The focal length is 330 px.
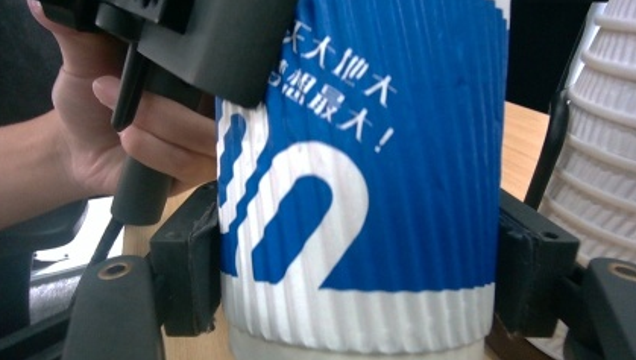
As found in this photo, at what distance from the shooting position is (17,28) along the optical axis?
845 mm

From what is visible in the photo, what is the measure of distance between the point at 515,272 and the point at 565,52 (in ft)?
4.87

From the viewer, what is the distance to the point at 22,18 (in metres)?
0.84

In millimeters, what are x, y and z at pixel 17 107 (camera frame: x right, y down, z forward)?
(-854, -207, 927)

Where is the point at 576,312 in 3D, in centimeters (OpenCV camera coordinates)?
(5.1, 2.6, 6.5)

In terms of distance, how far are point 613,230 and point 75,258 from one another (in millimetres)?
1282

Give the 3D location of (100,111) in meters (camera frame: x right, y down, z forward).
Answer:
(-0.105, -0.033, 0.158)

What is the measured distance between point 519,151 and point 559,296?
0.39 metres

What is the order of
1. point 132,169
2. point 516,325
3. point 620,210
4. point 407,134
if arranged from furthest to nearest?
point 132,169 → point 620,210 → point 516,325 → point 407,134

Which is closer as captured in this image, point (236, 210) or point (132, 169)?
point (236, 210)

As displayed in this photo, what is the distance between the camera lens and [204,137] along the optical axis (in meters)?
0.15

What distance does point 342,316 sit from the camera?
2.23 inches

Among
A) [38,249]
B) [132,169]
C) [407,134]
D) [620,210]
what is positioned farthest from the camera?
[38,249]

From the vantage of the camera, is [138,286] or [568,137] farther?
[568,137]

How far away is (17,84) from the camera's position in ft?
2.96

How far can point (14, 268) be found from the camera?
0.29 metres

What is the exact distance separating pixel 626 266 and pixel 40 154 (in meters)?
0.25

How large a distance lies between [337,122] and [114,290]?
50 mm

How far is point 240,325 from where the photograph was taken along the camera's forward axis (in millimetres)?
63

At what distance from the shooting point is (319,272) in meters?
0.06

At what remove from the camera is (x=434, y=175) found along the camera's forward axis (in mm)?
55

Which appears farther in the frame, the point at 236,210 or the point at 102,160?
the point at 102,160

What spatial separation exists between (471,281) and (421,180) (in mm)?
23
